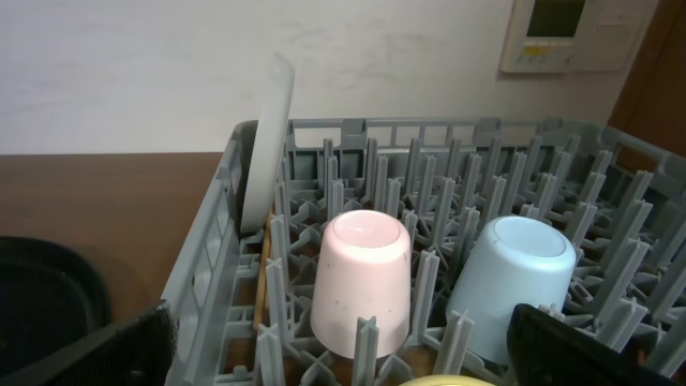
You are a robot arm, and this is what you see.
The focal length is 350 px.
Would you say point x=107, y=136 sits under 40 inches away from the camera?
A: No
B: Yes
B
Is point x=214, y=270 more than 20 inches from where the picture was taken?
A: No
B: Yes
A
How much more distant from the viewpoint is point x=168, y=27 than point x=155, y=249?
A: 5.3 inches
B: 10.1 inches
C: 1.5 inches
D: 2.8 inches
A
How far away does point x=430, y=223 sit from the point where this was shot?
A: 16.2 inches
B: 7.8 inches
A
